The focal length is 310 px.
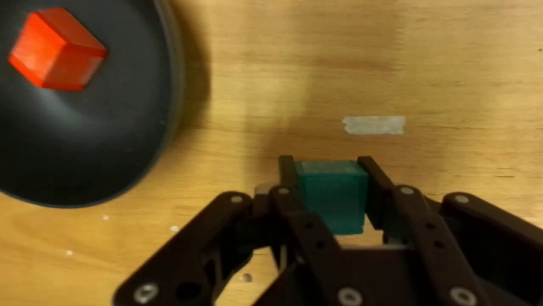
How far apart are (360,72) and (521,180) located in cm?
13.7

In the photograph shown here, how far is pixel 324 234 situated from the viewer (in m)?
0.093

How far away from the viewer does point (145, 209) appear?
26.3 centimetres

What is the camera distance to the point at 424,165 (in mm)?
223

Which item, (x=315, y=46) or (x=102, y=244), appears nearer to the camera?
(x=315, y=46)

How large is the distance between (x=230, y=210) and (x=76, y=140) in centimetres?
18.6

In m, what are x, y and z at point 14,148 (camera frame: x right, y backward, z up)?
(-0.184, -0.222, 0.004)

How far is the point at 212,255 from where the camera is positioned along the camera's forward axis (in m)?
0.095

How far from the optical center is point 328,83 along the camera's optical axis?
0.212 m

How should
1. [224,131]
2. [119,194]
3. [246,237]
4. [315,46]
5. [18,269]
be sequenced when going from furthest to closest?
[18,269] > [224,131] > [315,46] > [119,194] > [246,237]

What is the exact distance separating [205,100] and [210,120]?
1.5 centimetres

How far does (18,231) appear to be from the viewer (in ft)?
0.944

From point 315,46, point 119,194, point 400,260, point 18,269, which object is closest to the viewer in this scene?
point 400,260

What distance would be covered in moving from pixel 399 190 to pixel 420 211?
17 millimetres

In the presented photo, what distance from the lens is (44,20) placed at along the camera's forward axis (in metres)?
0.187

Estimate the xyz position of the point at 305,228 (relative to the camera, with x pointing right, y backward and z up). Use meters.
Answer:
(0.010, -0.095, -0.023)

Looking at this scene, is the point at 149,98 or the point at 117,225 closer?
the point at 149,98

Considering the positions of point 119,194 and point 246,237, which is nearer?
point 246,237

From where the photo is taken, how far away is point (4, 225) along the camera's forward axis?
28.8 cm

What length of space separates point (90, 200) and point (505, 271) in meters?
0.211

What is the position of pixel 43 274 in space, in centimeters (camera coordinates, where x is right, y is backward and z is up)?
(-22.1, -30.1, -11.6)

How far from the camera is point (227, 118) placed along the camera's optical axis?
229mm

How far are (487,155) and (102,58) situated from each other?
27.7 centimetres
